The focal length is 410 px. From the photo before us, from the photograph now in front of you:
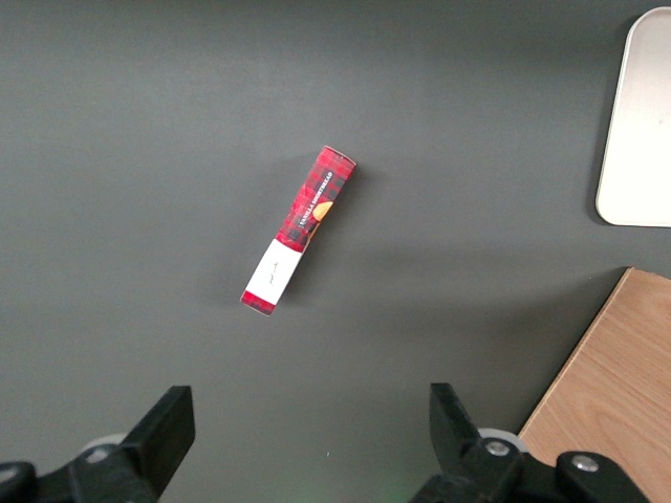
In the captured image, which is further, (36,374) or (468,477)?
(36,374)

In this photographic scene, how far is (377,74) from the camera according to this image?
1.685ft

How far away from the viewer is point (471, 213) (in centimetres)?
55.9

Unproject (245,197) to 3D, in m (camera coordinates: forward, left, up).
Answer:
(0.549, 0.125, 0.080)

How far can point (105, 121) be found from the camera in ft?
1.721

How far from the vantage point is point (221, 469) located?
655 mm

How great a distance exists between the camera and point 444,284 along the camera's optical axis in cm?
58.2

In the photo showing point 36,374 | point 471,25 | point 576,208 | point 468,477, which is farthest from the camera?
point 36,374

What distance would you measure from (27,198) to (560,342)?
30.86 inches

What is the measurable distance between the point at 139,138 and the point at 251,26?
0.202 meters

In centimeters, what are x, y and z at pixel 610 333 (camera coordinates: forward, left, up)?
(56.0, -37.7, -10.6)

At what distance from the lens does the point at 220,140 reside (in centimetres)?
53.1

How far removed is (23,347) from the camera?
0.595 metres

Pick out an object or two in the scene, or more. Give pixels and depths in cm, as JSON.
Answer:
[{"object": "tray", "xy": [639, 136], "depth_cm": 53.6}]

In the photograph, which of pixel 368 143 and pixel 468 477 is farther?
pixel 368 143

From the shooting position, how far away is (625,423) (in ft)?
1.586

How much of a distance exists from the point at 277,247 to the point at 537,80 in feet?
1.292

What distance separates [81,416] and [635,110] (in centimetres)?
90.8
